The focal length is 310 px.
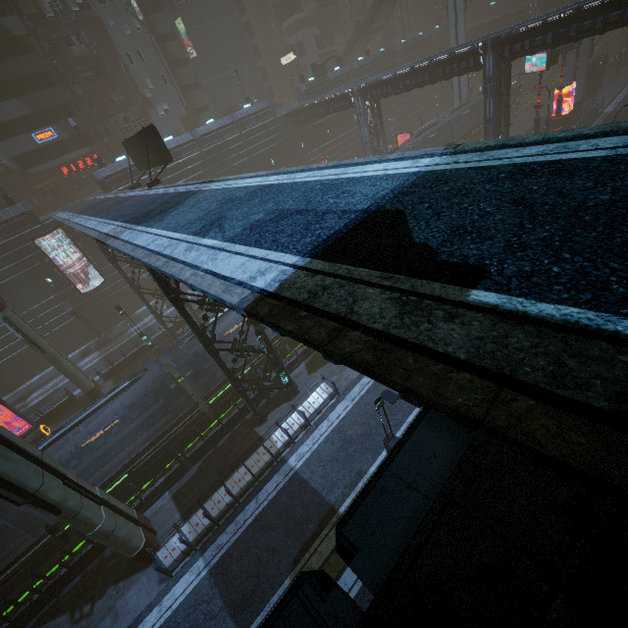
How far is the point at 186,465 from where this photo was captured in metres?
17.1

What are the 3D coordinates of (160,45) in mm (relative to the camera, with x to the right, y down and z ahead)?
(-21274, -37179, 43500)

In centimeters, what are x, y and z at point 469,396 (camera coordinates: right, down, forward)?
(91, 48, 183)

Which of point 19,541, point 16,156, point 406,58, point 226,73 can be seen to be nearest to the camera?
point 19,541

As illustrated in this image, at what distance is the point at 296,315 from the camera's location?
3.09 metres

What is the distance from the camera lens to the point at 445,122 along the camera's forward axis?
129 ft

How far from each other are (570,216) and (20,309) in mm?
41147

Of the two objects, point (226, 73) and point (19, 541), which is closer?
point (19, 541)

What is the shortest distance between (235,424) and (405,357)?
1797 cm

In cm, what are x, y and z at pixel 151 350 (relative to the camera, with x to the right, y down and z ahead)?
(-1400, 317, 2706)

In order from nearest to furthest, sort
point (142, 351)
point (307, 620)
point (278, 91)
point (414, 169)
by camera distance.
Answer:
point (307, 620) < point (414, 169) < point (142, 351) < point (278, 91)

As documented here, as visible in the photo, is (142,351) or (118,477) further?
(142,351)

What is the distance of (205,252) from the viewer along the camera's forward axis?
5680 millimetres

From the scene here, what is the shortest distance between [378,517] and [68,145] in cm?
5018

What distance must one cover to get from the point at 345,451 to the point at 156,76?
2094 inches

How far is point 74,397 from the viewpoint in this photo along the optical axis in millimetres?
25938

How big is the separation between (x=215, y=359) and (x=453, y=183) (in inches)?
519

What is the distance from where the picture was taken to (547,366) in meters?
1.86

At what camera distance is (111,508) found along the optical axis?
12977mm

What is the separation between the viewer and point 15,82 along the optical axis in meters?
32.9

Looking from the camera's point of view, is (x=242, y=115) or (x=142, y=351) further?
(x=242, y=115)

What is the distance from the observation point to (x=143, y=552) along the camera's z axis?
13.3 meters

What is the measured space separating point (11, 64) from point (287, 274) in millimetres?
48749
